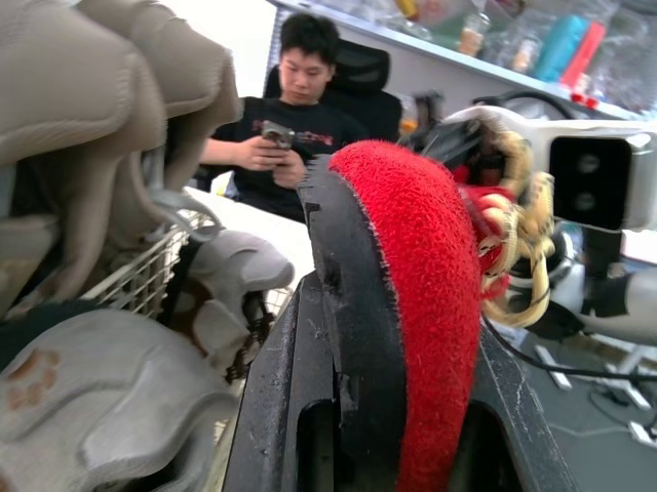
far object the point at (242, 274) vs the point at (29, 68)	the point at (242, 274)
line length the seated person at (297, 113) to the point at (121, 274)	112.0 cm
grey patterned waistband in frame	false
